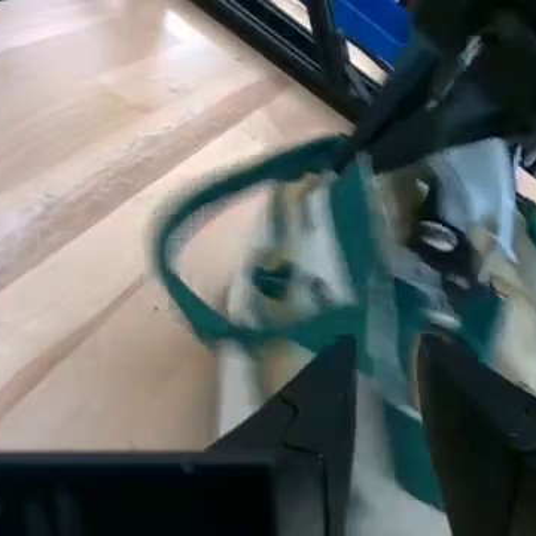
> how far to the bag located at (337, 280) from the fingertips
Tell me briefly.
Around 2.1in to the bag.
